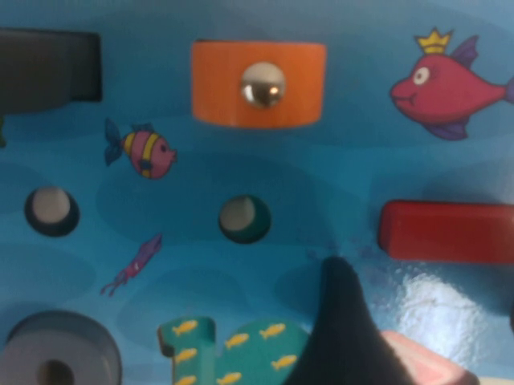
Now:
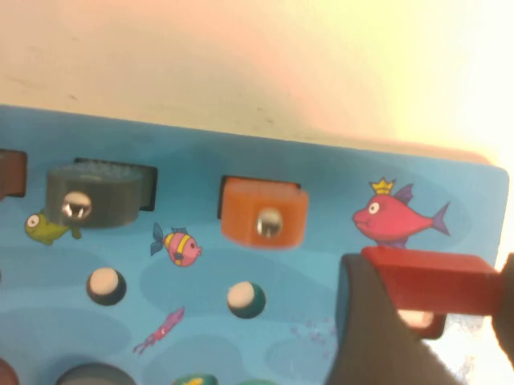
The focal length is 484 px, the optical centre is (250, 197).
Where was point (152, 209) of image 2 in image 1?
[99, 99]
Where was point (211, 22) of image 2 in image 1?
out of view
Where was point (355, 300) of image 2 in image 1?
on the gripper
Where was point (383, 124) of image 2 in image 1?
out of view
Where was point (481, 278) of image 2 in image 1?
out of view
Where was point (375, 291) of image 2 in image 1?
on the gripper
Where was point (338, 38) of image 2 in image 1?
out of view
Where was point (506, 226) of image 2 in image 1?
out of view
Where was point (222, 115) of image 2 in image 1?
out of view
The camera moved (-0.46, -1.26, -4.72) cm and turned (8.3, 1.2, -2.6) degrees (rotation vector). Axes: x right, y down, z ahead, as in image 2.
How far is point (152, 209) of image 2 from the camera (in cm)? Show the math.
In image 1: (99, 99)
Lens distortion: small
Without the rotation = (99, 99) rotated by (-8.3, -1.2, 2.6) degrees = (94, 163)
Disparity in x = 94 - 152 = -58 px
Pixels from centre = 94 - 250 = -156 px
Depth = (focal length · move right - pixels from centre · move ahead) / disparity = (484 · (-0.46) - (-156) · (-4.72)) / (-58) = (-222.64 - 736.32) / (-58) = -958.96 / (-58) = 16.5 cm
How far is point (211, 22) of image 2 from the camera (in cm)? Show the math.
In image 1: out of view, so can't triangulate
Estimated depth ≈ 15.5 cm
